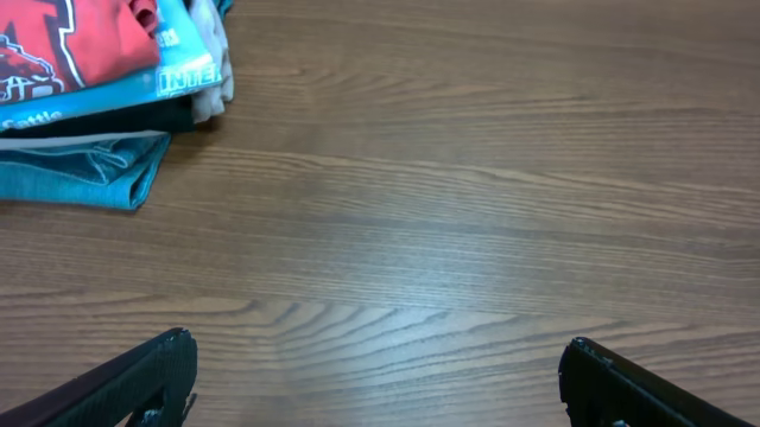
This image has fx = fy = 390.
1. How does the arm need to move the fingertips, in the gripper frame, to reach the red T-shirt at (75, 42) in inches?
Left 8.0 in, up 2.5 in, forward 8.1 in.
